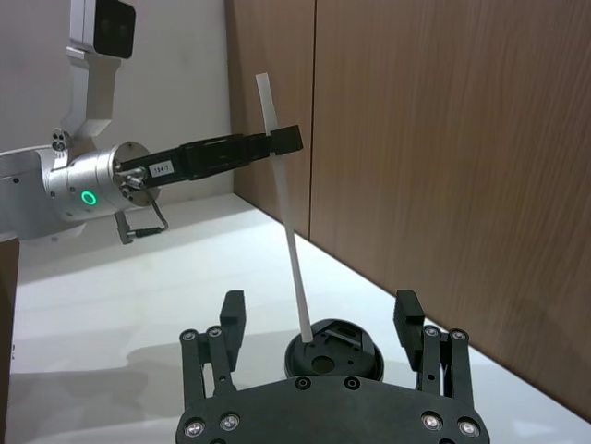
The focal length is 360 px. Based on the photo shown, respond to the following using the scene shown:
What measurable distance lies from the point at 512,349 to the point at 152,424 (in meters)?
0.417

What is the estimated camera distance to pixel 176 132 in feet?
3.008

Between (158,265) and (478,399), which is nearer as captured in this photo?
(478,399)

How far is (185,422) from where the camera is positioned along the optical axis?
107 millimetres

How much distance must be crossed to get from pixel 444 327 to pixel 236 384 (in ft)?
0.974

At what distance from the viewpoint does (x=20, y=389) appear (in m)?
0.415

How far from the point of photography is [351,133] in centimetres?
59.0

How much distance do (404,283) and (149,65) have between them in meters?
0.729

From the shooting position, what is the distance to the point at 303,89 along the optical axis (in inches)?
26.50

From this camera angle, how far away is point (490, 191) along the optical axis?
16.27 inches

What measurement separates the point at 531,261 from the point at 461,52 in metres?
0.245

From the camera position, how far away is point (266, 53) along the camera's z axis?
2.462ft

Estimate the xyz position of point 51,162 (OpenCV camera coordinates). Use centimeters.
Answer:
(-21.5, -5.2, 31.4)

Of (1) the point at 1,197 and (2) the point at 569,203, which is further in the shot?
(2) the point at 569,203

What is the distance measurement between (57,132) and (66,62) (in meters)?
0.579

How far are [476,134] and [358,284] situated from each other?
1.002 feet

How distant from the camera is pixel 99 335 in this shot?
1.628 feet

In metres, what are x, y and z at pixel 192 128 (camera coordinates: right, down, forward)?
(-0.270, -0.242, 0.934)

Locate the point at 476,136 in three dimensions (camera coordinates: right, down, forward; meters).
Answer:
(0.206, -0.098, 0.413)

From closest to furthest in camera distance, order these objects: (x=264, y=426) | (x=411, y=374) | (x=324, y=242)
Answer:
(x=264, y=426) → (x=411, y=374) → (x=324, y=242)

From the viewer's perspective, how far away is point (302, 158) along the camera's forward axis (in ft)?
2.382

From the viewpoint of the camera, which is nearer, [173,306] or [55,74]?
[173,306]

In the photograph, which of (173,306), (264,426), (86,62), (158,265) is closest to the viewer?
(264,426)
